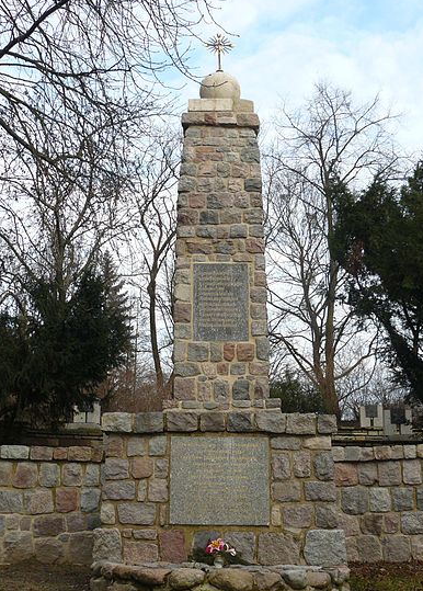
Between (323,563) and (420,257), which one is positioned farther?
(420,257)

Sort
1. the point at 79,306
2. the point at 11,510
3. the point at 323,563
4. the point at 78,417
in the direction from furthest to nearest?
the point at 78,417
the point at 79,306
the point at 11,510
the point at 323,563

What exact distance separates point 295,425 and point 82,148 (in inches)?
117

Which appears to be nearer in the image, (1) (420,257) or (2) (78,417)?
(1) (420,257)

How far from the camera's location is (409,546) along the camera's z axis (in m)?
7.26

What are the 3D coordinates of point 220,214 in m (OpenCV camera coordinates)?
(0.10, -0.83, 7.46)

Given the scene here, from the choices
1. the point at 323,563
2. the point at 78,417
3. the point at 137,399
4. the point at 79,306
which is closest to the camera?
the point at 323,563

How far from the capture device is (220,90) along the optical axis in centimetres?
786

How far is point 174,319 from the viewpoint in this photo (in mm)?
7165

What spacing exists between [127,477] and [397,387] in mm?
13058

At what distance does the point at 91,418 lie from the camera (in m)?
19.0

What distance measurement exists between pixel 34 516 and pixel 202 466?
7.01ft

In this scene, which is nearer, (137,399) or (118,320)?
(118,320)

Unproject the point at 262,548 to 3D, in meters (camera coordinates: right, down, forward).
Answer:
(0.42, 2.11, 6.08)

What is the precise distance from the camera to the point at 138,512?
6181 mm

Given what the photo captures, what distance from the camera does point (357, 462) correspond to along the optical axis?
7468 millimetres

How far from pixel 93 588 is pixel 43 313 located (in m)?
9.41

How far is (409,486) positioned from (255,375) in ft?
6.52

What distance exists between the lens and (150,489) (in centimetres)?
623

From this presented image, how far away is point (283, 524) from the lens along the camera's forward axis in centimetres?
615

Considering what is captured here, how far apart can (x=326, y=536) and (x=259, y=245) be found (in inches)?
113

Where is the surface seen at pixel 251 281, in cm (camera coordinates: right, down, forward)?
(40, -14, 728)

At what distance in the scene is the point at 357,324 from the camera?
62.1 ft
